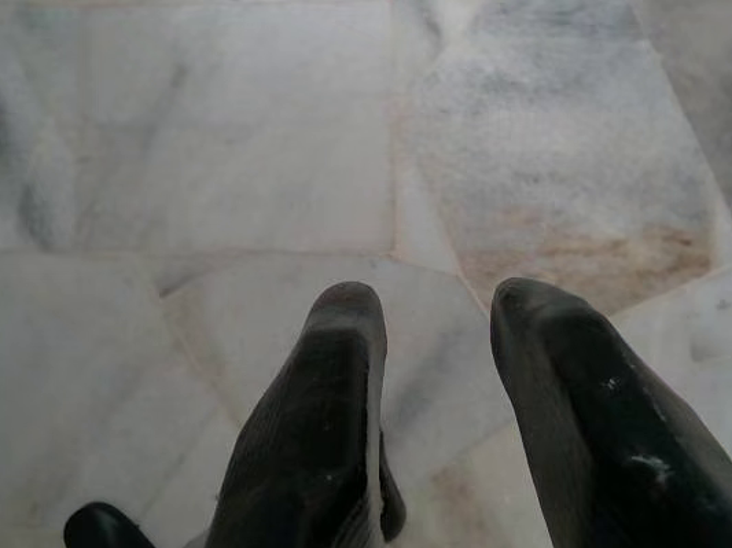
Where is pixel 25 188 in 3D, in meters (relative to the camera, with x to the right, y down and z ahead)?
(-0.437, -0.110, 0.714)

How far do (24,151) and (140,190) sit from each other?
167mm

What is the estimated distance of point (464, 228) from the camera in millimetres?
673

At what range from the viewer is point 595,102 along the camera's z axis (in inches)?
26.76

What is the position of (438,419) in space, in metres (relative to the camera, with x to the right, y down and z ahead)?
(0.086, 0.172, 0.657)

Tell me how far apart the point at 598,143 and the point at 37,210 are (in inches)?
28.08

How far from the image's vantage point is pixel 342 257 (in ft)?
2.231

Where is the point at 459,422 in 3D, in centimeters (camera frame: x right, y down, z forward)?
(11.1, 17.5, 65.5)

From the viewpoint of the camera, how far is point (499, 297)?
0.099m

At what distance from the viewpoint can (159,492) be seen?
0.672 meters

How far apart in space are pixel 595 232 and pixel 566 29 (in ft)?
0.867

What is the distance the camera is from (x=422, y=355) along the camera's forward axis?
66.4cm

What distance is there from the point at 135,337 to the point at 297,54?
411 mm

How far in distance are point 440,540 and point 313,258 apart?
363mm

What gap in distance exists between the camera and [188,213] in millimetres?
697

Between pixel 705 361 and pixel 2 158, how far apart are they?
916mm

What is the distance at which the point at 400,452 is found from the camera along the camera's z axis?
2.155ft

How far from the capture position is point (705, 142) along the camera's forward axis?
0.669 metres
